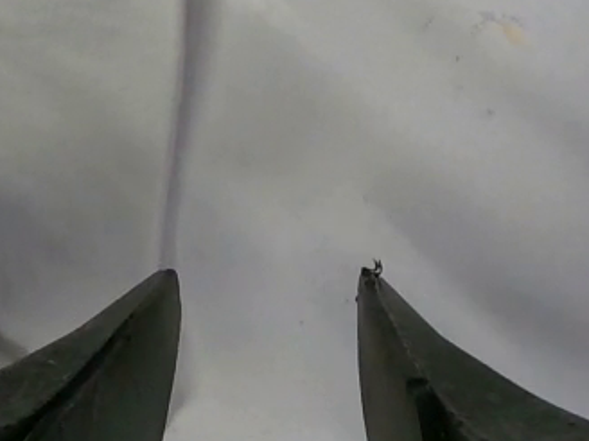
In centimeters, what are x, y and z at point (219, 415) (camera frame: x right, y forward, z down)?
(-2.6, 24.6, 6.7)

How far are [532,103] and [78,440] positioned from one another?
0.466 ft

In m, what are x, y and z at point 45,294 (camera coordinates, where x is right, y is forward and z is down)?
(-0.087, 0.246, 0.026)

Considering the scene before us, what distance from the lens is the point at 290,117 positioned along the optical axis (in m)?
0.20

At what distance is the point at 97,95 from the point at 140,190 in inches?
1.25

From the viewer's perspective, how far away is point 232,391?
0.24 meters

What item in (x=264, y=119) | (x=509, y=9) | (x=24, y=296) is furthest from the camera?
(x=24, y=296)

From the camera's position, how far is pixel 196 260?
0.738 ft

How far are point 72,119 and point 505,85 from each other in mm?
128

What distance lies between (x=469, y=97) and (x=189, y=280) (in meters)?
0.10

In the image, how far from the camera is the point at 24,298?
9.80 inches

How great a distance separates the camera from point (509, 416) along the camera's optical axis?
3.00 inches

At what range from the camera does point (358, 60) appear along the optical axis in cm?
18.8

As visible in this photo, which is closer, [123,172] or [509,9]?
[509,9]

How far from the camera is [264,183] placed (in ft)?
0.69

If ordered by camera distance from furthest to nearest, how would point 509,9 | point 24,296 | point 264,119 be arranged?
point 24,296
point 264,119
point 509,9

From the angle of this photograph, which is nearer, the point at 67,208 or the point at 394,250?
the point at 394,250

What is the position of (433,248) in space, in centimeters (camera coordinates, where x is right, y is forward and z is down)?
(4.0, 20.2, 0.8)

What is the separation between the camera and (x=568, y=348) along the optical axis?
0.20m

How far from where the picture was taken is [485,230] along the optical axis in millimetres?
196

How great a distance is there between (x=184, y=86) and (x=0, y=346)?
12.8 cm

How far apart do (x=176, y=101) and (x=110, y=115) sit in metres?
0.02

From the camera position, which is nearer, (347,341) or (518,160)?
(518,160)
